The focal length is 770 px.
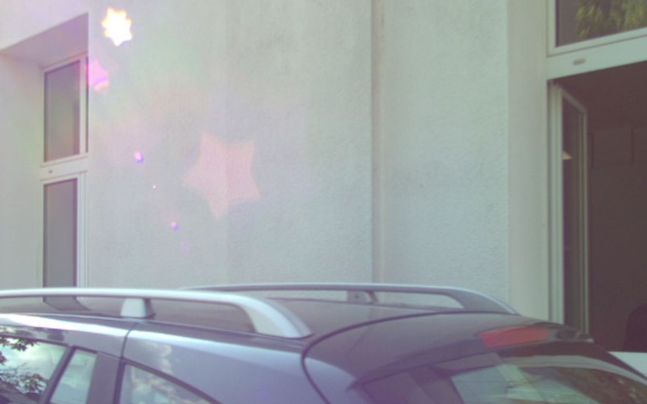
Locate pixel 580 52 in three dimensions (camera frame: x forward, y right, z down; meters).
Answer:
(3.24, 0.96, -0.55)

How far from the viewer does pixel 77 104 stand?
5222 mm

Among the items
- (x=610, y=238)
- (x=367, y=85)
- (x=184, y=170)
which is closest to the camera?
(x=610, y=238)

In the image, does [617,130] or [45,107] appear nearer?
[617,130]

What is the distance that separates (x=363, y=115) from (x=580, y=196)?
44.8 inches

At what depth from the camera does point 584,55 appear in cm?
320

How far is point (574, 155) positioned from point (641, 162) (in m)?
0.24

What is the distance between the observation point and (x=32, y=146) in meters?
5.50

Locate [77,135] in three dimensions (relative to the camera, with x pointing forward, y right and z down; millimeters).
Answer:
(5182, -1690, -452)

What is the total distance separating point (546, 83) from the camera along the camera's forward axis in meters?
3.29

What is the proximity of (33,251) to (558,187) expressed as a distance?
3734 millimetres

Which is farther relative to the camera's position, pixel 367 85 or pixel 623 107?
pixel 367 85

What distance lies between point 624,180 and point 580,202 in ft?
0.56

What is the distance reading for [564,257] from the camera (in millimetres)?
3179

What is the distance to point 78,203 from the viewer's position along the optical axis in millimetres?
5119

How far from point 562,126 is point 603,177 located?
0.25 meters

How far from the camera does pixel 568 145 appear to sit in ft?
10.5

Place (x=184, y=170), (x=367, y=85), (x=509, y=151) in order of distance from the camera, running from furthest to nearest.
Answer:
(x=184, y=170) → (x=367, y=85) → (x=509, y=151)

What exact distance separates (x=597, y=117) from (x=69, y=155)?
136 inches

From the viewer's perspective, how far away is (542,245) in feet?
10.6

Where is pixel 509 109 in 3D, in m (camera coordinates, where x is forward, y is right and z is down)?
(3.37, 0.74, -0.35)

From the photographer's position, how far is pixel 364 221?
3803 mm

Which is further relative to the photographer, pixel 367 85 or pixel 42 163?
pixel 42 163
